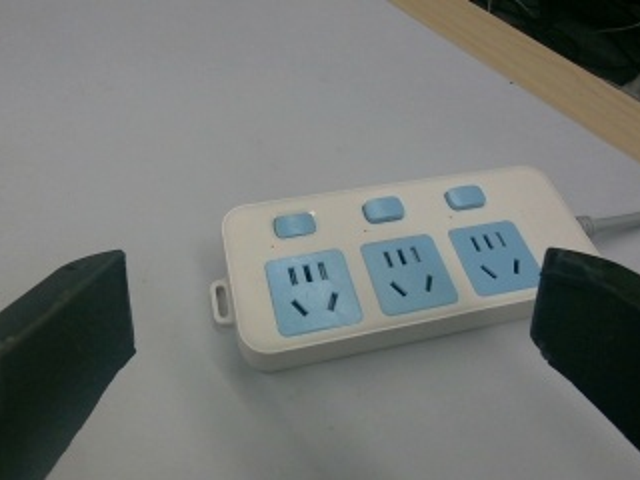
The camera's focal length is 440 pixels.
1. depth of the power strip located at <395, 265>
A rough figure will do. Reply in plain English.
The power strip located at <395, 265> sits about 187 mm away.
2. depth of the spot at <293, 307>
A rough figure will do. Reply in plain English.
The spot at <293, 307> sits about 172 mm away.
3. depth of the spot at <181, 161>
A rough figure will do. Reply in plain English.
The spot at <181, 161> sits about 243 mm away.
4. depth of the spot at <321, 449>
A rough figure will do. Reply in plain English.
The spot at <321, 449> sits about 172 mm away.
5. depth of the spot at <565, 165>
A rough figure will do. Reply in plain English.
The spot at <565, 165> sits about 273 mm away.
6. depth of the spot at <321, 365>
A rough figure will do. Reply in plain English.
The spot at <321, 365> sits about 190 mm away.
